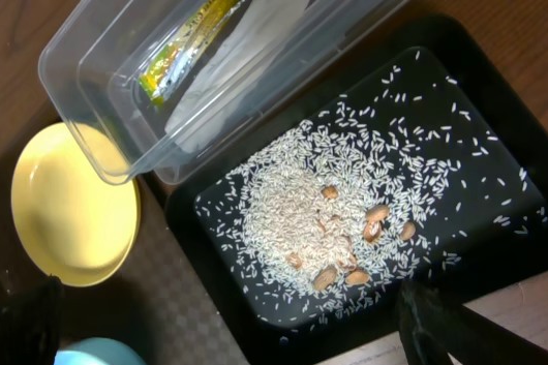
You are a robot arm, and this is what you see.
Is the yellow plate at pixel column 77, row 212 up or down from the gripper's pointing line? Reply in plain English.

For pointing at the yellow plate at pixel column 77, row 212, the required vertical shift in the gripper's own frame is down.

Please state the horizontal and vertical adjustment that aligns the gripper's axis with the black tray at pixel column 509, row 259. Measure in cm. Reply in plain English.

The sideways and vertical offset from the gripper's axis to the black tray at pixel column 509, row 259 is 20.7 centimeters to the right and 8.0 centimeters down.

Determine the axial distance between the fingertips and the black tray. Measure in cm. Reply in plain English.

The axial distance from the jaws to the black tray is 13.0 centimeters.

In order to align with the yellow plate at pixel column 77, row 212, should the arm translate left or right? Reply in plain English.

From the hand's current position, the yellow plate is to the left.

